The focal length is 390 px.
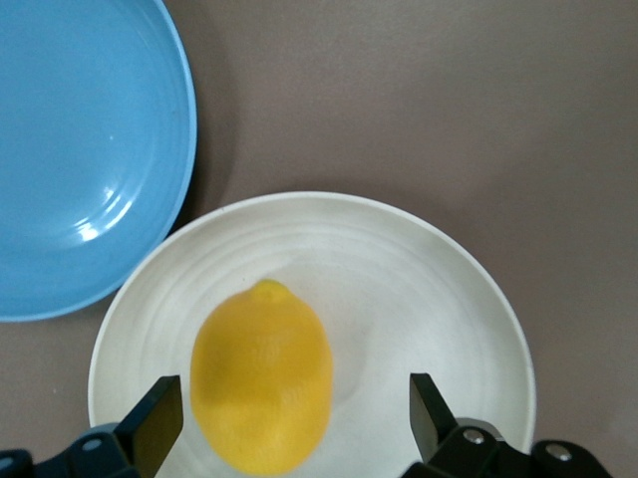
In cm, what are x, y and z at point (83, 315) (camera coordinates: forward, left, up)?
(22.7, 14.2, -4.4)

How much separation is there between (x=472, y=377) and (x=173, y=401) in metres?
0.14

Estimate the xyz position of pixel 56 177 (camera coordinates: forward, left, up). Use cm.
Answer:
(20.9, 14.5, 3.4)

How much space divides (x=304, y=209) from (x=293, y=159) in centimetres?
3.6

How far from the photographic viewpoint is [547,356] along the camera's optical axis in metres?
0.22

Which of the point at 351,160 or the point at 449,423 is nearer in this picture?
the point at 449,423

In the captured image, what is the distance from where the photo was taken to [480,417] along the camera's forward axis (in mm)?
201

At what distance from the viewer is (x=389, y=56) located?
19.8 centimetres

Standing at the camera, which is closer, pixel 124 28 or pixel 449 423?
pixel 449 423

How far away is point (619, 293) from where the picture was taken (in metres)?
0.21

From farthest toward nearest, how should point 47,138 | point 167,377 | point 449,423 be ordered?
point 47,138 > point 167,377 > point 449,423

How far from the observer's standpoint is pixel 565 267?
0.700 feet

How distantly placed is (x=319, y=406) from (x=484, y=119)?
0.550ft

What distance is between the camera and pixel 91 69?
198mm

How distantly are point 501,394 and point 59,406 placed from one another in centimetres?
26.0

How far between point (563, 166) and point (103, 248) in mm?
253

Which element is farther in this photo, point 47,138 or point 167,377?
point 47,138

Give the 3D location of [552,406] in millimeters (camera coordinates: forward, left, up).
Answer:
(225, -136, -98)

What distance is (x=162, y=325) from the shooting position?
0.21 meters

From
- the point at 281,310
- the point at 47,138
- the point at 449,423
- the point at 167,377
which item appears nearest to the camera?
the point at 449,423

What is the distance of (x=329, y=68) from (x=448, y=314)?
0.459 feet

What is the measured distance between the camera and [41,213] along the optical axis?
0.21 metres

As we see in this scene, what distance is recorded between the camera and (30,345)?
23.2 centimetres
